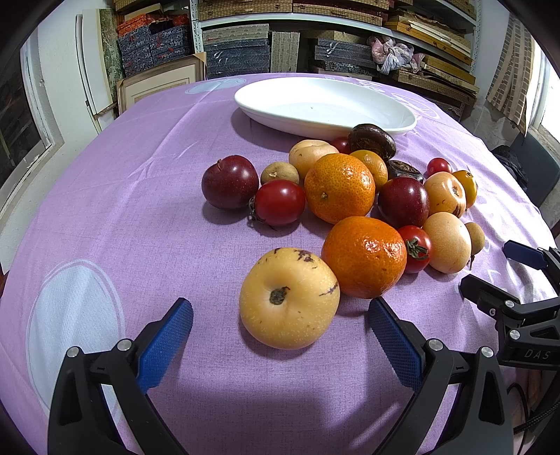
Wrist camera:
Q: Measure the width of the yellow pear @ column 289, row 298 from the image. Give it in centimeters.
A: My estimate is 4.2 cm.
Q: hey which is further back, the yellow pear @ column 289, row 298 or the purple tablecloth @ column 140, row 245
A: Looks like the purple tablecloth.
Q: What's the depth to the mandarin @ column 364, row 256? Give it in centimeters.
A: It's roughly 9.2 cm from the lens.
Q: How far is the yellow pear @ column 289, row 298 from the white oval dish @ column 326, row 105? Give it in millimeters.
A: About 323 mm, straight-line.
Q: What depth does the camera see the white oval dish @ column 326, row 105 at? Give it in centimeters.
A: Approximately 29.3 cm.
